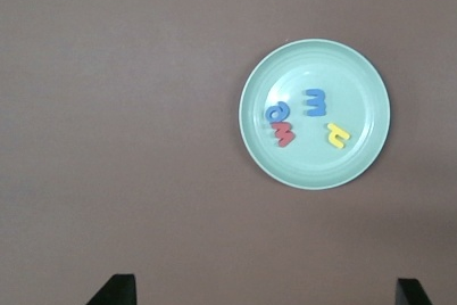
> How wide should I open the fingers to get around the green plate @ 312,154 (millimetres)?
200 mm
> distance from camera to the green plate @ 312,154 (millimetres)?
609 mm
